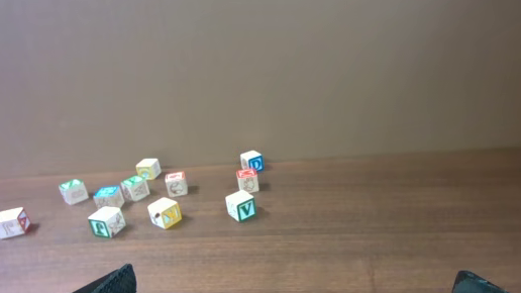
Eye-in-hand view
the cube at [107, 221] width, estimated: 4.4 cm
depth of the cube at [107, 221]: 43.5 cm
